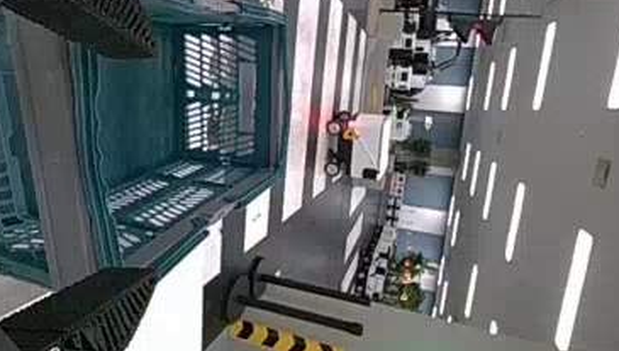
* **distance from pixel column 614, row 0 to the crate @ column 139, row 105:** 4.8 metres
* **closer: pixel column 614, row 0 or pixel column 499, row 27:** pixel column 614, row 0
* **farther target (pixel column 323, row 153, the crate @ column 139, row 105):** pixel column 323, row 153
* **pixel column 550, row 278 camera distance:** 4.3 metres
